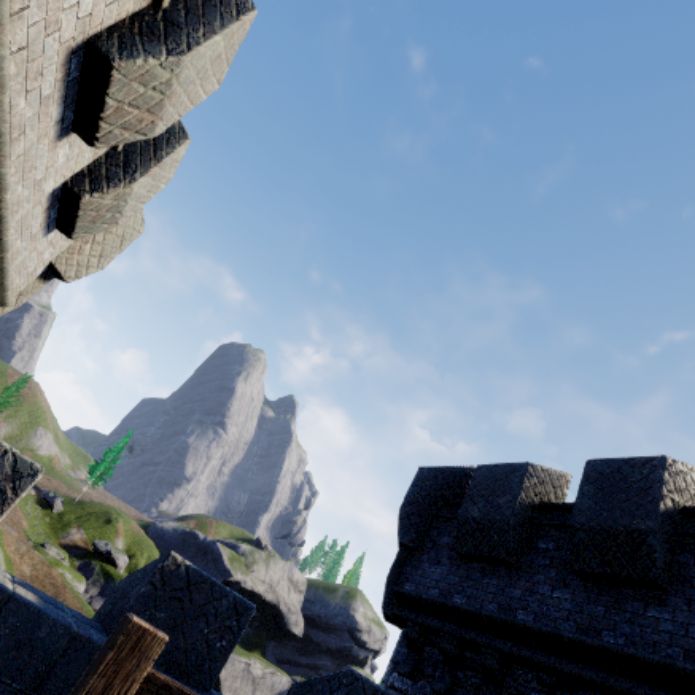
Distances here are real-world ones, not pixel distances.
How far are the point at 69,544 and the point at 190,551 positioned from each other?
64.3 feet

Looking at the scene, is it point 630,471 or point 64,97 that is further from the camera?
point 630,471

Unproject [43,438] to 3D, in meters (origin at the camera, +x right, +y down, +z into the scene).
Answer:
(-44.75, 13.28, 79.40)

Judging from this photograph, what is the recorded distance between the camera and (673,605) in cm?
650

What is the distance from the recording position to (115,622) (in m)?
5.95

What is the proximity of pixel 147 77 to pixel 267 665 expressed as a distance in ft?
281

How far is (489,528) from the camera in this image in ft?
30.4

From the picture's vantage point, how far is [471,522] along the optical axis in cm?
966

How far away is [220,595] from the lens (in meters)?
6.43

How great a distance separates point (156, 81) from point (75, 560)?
202 feet

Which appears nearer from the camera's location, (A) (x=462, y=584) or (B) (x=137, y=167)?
(B) (x=137, y=167)

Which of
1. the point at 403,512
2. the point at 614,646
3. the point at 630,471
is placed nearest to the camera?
the point at 614,646

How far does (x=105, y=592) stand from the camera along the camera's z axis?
5271 centimetres

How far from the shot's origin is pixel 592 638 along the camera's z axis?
6.98m

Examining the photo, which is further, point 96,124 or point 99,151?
point 99,151

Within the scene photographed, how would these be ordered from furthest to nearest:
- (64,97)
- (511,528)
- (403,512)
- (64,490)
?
(64,490)
(403,512)
(511,528)
(64,97)

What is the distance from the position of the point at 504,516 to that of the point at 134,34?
8.70 meters

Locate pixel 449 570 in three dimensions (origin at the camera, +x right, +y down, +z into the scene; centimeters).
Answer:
(202, 430, 998)

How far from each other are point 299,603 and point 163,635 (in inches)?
3491

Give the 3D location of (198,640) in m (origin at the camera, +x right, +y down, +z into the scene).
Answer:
(-1.70, 3.39, 6.20)

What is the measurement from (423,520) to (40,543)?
52381mm

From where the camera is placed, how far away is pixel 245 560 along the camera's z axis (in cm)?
7716

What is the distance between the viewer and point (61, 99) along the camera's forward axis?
4638 mm
